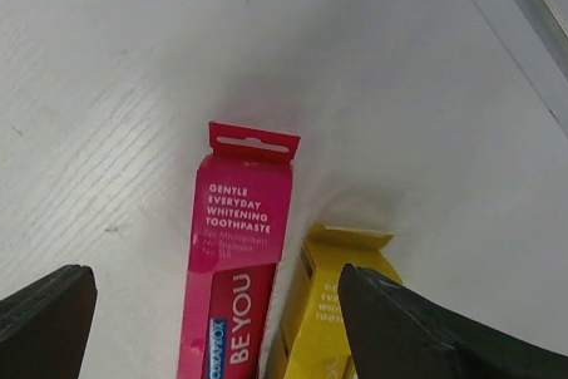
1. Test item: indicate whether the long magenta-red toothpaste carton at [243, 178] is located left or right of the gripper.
Right.
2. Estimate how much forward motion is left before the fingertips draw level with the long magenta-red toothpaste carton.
4.4 cm.
